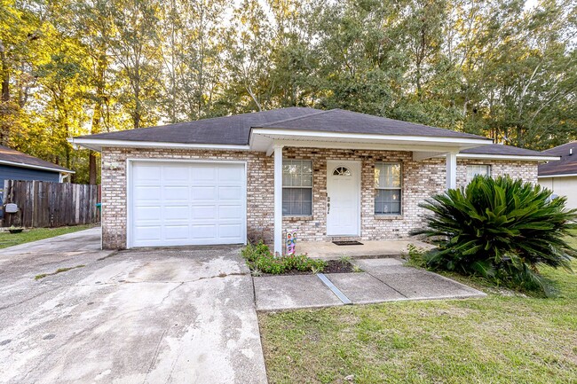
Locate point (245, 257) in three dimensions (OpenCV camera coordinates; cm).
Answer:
(-88, 134, 518)

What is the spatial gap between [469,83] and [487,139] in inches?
577

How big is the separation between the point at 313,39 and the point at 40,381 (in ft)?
54.7

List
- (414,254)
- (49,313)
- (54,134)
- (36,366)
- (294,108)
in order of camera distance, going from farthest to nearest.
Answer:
(54,134) > (294,108) > (414,254) > (49,313) > (36,366)

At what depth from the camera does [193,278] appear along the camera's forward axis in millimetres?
3988

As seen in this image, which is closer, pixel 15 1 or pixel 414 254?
pixel 414 254

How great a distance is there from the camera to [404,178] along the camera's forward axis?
7199 millimetres

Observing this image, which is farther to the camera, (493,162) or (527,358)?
(493,162)

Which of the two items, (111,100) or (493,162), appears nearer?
(493,162)

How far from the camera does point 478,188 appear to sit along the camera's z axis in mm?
4117

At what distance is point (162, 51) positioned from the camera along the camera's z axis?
14711 mm

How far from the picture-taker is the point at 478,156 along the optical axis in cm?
738

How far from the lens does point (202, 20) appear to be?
1448 cm

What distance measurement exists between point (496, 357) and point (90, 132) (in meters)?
20.5

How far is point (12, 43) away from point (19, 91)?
111 inches

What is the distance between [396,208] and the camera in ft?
23.9

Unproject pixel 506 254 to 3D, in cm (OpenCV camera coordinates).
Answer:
(321, 93, 374)

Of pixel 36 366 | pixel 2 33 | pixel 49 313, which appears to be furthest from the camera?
pixel 2 33

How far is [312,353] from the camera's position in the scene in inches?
87.0

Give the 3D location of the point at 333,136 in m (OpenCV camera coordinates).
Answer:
(0.86, -1.08, 4.90)

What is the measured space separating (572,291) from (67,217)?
14191mm

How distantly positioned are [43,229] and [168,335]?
1015 centimetres

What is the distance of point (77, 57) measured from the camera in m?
13.7
